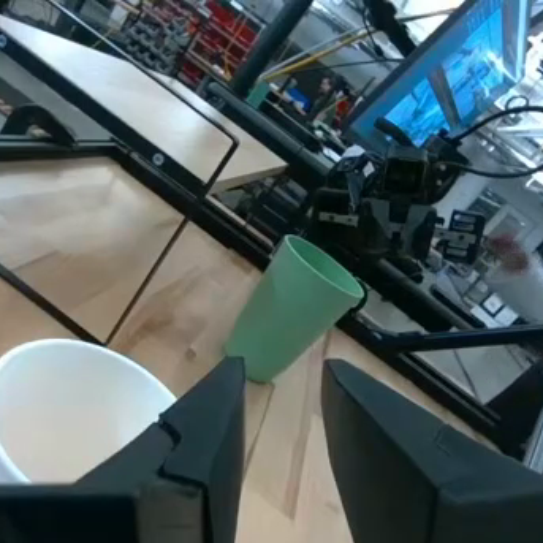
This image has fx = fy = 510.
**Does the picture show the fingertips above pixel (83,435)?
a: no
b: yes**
b

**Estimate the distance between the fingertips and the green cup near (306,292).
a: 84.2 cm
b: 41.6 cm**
b

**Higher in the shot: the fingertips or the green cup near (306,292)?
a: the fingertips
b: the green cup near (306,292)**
b

